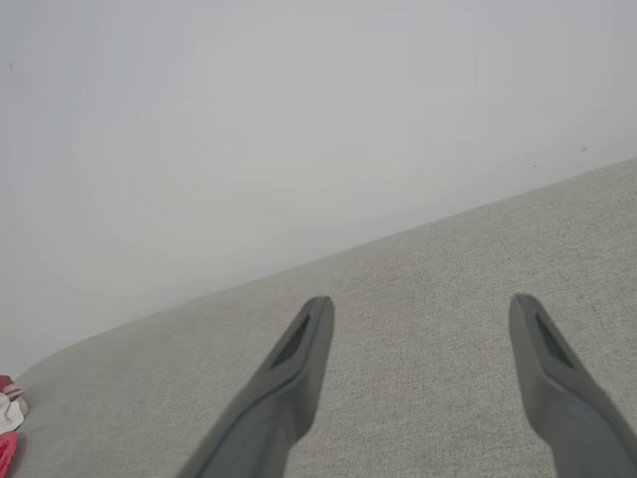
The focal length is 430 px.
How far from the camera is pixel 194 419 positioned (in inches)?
14.28

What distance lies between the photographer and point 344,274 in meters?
0.439

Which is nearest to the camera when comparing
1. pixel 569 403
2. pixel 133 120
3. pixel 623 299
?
pixel 569 403

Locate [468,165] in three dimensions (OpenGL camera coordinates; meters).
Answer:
(0.201, 0.100, -0.566)

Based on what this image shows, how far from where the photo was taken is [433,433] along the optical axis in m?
0.240

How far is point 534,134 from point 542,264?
11.64 inches

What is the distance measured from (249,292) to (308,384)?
0.436 m

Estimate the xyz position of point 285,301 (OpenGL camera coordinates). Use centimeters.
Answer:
(-3.1, -6.2, -44.9)

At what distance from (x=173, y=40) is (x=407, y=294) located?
436 millimetres

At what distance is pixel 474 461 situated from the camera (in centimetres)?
21.6

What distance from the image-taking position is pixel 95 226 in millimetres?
738

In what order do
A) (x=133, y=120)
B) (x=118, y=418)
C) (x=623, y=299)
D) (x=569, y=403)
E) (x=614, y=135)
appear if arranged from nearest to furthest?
(x=569, y=403) → (x=623, y=299) → (x=118, y=418) → (x=614, y=135) → (x=133, y=120)

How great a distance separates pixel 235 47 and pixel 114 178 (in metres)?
0.268

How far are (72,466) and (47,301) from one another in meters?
0.508

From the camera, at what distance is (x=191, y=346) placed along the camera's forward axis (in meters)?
0.466

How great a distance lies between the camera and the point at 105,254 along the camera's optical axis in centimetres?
76.3

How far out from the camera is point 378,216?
63.2cm

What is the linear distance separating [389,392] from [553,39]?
0.449 meters

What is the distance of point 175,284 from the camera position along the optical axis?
30.19 inches

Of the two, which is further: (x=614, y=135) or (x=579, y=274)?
(x=614, y=135)

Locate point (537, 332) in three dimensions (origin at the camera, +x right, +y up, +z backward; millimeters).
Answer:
(45, -20, -85)

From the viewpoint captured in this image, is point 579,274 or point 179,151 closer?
point 579,274

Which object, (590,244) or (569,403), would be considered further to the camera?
(590,244)
